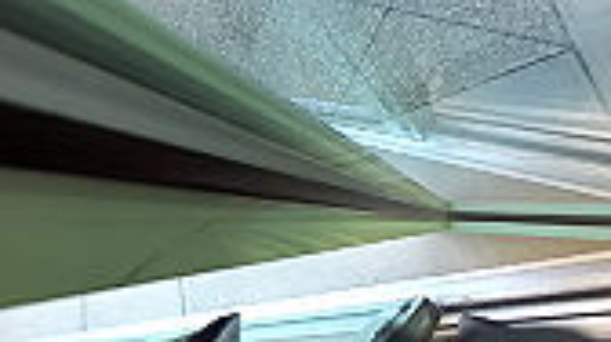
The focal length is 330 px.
**Question:** From the camera's point of view, is the point at [187, 223] more than 200 mm away?
**Answer:** no

**Question:** Which is farther from the spot the photo was taken from, the point at [478, 41] or the point at [194, 78]?
**Answer:** the point at [478, 41]

**Question:** Next: depth of the point at [172, 220] minus depth of the point at [49, 161].
**Answer:** about 45 mm

